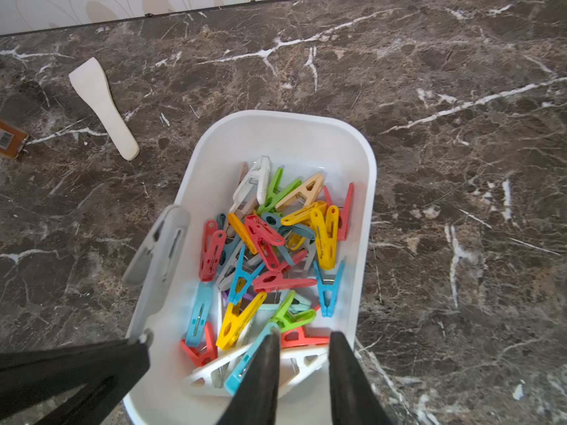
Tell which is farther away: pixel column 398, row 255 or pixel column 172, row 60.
pixel column 172, row 60

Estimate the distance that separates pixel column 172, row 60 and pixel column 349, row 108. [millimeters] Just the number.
278

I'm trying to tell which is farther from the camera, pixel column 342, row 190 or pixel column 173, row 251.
pixel column 342, row 190

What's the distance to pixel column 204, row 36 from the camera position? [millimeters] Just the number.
372

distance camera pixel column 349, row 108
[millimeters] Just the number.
281

